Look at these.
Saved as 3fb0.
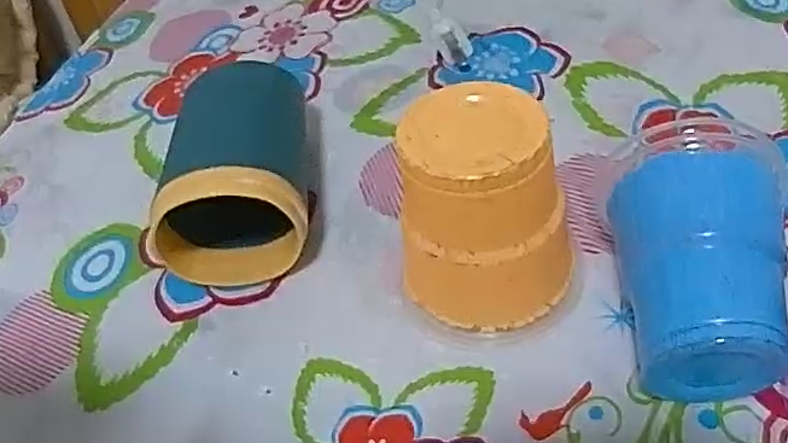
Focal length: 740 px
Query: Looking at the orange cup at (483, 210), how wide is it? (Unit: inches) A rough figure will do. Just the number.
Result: 2
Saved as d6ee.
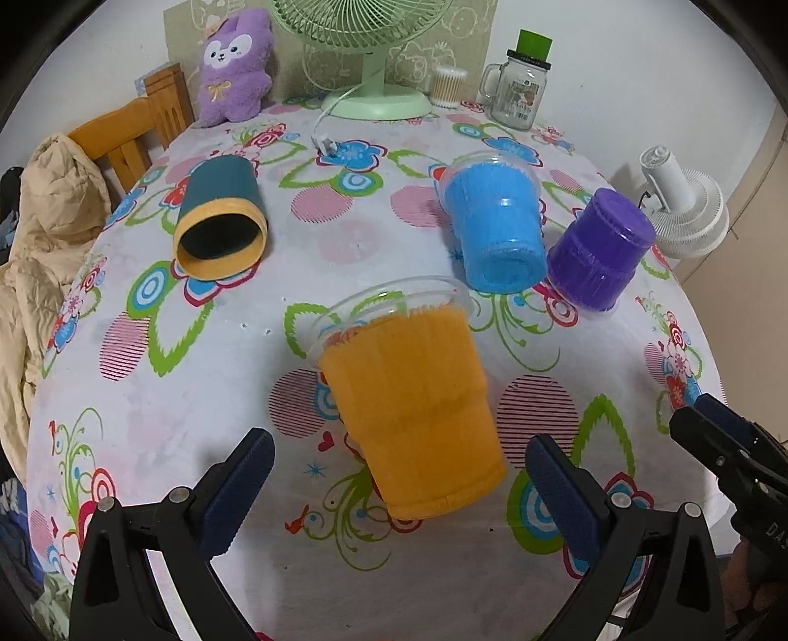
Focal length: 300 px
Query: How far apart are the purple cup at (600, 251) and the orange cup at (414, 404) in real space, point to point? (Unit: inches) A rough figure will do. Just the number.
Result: 6
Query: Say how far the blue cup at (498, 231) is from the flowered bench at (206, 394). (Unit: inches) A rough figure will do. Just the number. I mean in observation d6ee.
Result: 8
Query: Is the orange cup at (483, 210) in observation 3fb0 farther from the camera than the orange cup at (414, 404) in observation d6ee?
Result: Yes.
